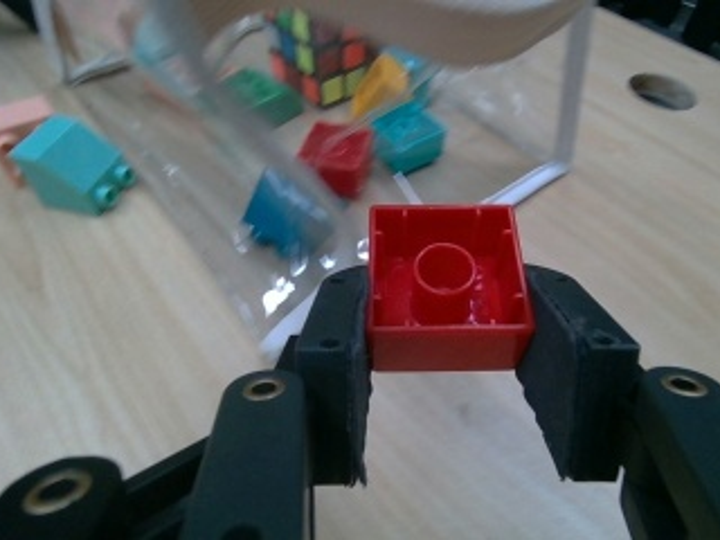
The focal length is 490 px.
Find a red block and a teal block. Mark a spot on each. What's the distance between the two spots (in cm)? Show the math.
Red block: pixel (336, 149), depth: about 24.1 cm
Teal block: pixel (77, 174), depth: about 22.0 cm
Gap in the image plane: about 11.5 cm
Depth gap = 24.1 - 22.0 = 2.1 cm
Total distance = sqrt(gap in the image plane^2 + depth gap^2) = sqrt(11.5^2 + 2.1^2) = 11.7 cm
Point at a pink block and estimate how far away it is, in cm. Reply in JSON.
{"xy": [5, 122], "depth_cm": 22.5}
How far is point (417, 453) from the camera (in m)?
0.177
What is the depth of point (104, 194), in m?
0.230
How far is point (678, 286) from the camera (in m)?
0.239
